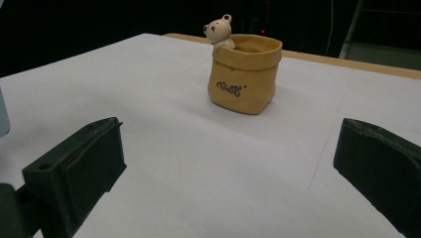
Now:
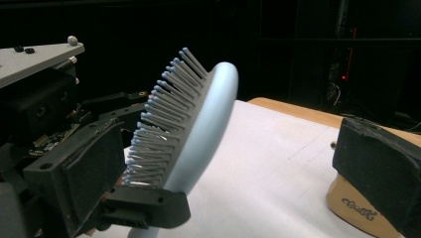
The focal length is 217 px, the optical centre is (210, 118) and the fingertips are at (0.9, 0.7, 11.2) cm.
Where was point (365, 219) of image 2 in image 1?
[234, 97]
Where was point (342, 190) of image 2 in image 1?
[216, 76]
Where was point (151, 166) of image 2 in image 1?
out of view
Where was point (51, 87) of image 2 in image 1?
out of view
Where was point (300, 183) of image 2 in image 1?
[191, 88]
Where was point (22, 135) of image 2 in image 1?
out of view
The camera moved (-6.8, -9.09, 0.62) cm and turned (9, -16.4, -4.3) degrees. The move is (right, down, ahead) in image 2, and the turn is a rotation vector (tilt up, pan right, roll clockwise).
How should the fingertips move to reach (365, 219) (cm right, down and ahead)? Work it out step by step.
Same point in image 1: (234, 97)
Lens distortion: small
With the camera's turn undone = (234, 97) rotated by (-9, 16.4, 4.3) degrees = (301, 136)
Parallax in y = 136 - 219 = -83 px
Pixels from centre = 136 - 118 = 18 px
Depth = (focal length · move down - pixels from centre · move ahead) / parallax = (217 · (-9.09) - 18 · 0.62) / (-83) = (-1972.53 - 11.16) / (-83) = -1983.69 / (-83) = 23.9 cm
Right of the camera ≈ 17.4 cm
Down from the camera ≈ 11.3 cm
Offset = (right, down, depth) - fingertips = (17.4, 11.3, 23.9) - (0.9, 0.7, 11.2) = (16.5, 10.6, 12.7) cm
Would closing now pinch that exact spot? no
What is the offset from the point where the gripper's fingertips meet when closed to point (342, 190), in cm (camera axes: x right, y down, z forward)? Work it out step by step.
Same point in image 1: (216, 76)
Lens distortion: small
With the camera's turn undone = (216, 76) rotated by (-9, 16.4, 4.3) degrees = (282, 113)
Parallax in y = 113 - 190 = -77 px
Pixels from centre = 113 - 118 = -5 px
Depth = (focal length · move down - pixels from centre · move ahead) / parallax = (217 · (-9.09) - (-5) · 0.62) / (-77) = (-1972.53 - (-3.1)) / (-77) = -1969.43 / (-77) = 25.6 cm
Right of the camera ≈ 15.8 cm
Down from the camera ≈ 8.6 cm
Offset = (right, down, depth) - fingertips = (15.8, 8.6, 25.6) - (0.9, 0.7, 11.2) = (14.9, 7.9, 14.4) cm
Would closing now pinch that exact spot? no
